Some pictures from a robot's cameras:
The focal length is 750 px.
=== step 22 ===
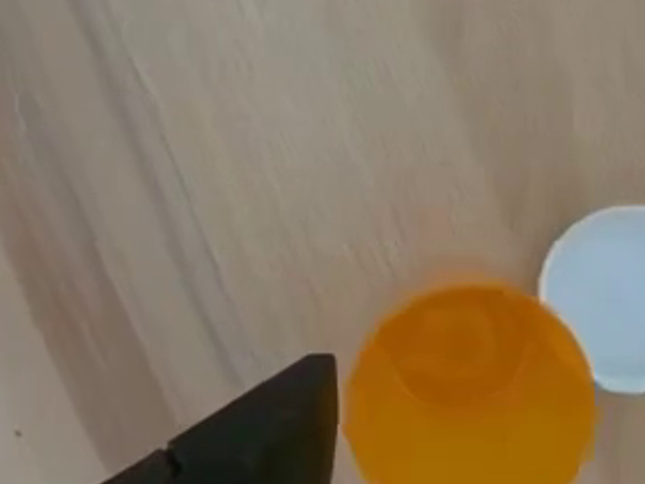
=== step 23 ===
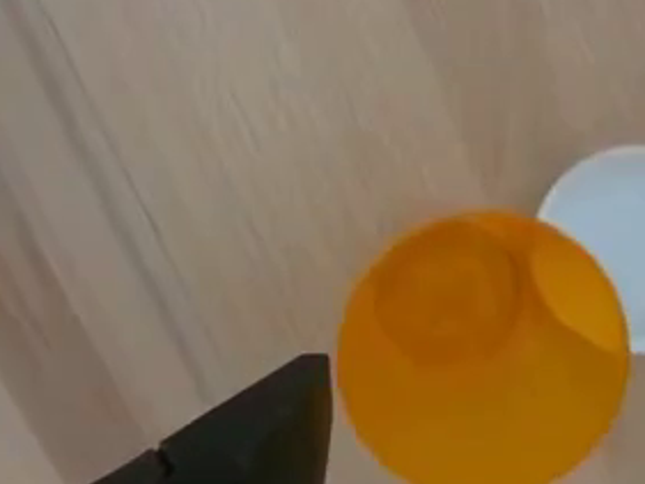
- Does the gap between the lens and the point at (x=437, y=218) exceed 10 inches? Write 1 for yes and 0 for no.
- 0
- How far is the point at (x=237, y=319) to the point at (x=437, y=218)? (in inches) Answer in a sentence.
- I get 2.0 inches.
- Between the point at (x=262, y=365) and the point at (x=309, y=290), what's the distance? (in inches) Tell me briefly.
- Close to 0.8 inches.
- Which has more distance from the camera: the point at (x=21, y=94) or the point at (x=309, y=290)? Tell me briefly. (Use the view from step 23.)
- Probably the point at (x=21, y=94).
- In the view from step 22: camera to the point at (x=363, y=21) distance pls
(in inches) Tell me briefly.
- Depth: 7.3 inches.
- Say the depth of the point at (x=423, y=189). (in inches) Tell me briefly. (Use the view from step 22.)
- 7.3 inches.
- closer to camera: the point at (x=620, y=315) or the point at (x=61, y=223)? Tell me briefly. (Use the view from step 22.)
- Closer: the point at (x=620, y=315)
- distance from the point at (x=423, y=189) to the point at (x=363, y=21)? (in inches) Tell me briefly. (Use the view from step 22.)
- ~1.7 inches
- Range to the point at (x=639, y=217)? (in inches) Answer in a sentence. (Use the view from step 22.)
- I'd say 7.0 inches.
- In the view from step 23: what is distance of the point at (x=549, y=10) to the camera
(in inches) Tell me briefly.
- Close to 6.4 inches.
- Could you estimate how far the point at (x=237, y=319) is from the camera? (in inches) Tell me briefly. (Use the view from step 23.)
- 6.9 inches or so.
